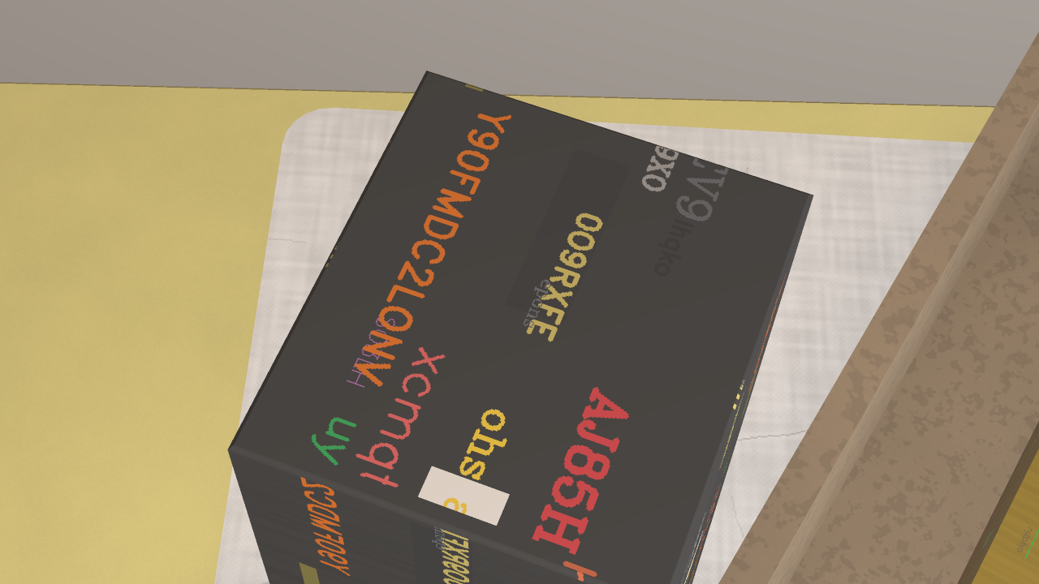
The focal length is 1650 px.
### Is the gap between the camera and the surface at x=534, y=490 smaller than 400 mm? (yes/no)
yes

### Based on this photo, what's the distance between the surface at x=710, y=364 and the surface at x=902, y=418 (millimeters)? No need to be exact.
about 240 mm

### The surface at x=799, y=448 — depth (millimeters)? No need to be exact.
about 347 mm

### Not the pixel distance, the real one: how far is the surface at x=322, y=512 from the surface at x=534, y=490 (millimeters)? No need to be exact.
about 35 mm

